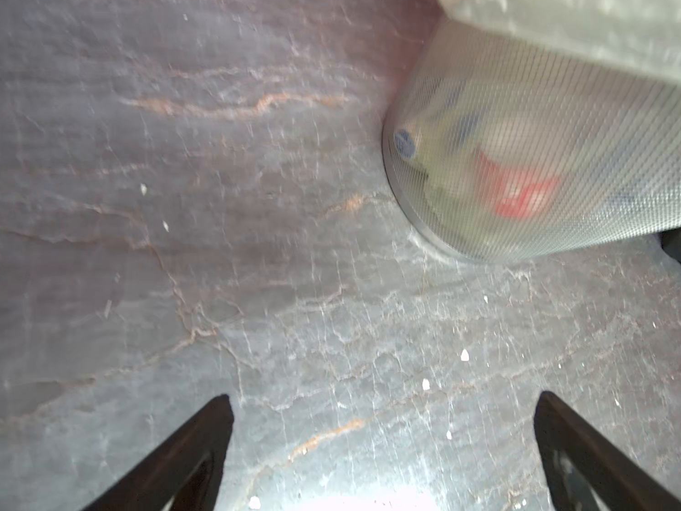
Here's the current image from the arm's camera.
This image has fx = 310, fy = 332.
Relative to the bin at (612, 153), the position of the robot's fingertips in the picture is lower.
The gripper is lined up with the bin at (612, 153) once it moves 11.6 cm to the right and 5.3 cm up.
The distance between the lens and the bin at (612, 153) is 15.5 cm.
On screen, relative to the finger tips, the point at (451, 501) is lower.
